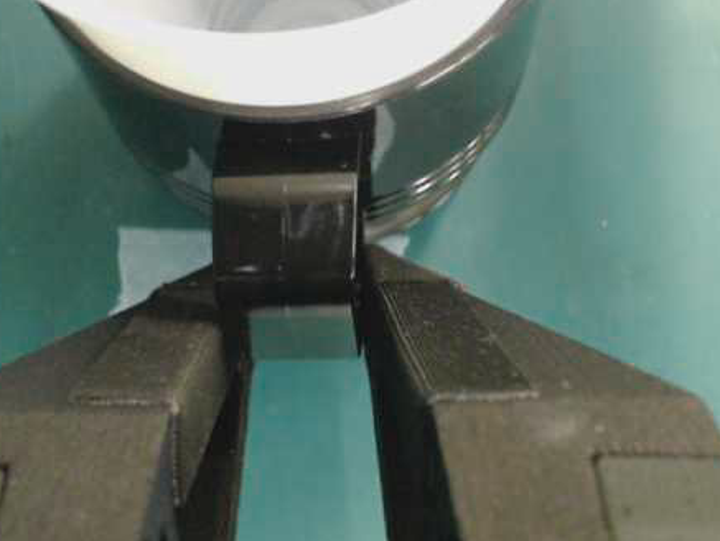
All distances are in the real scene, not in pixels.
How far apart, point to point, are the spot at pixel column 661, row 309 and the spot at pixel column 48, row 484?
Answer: approximately 13.4 cm
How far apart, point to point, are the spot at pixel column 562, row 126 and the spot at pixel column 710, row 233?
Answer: approximately 3.3 cm
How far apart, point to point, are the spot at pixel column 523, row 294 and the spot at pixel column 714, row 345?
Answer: approximately 3.5 cm
